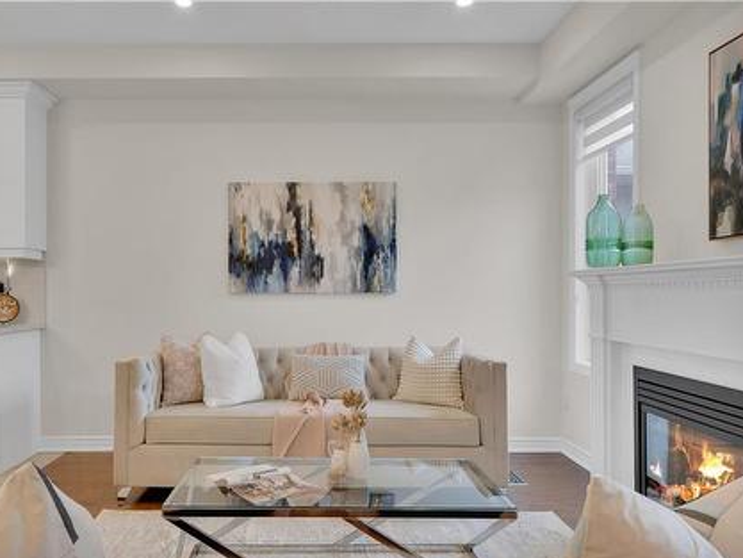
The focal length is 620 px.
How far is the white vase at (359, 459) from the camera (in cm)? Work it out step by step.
Edges: (360, 431), (359, 481)
Actual span ≈ 21.1 cm
Apparent span = √((360 - 359)² + (481 - 431)²) = 50 px
Depth = focal length × actual span / apparent span = 620 × 21.1 / 50 = 261.6 cm
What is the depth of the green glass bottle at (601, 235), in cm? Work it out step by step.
Edges: (603, 193), (603, 267)
Actual span ≈ 39.8 cm
Apparent span = 267 - 193 = 74 px
Depth = focal length × actual span / apparent span = 620 × 39.8 / 74 = 333.5 cm
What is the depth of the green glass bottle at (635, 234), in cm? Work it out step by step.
Edges: (638, 203), (637, 264)
Actual span ≈ 31.4 cm
Apparent span = √((638 - 637)² + (264 - 203)²) = 61 px
Depth = focal length × actual span / apparent span = 620 × 31.4 / 61 = 319.1 cm
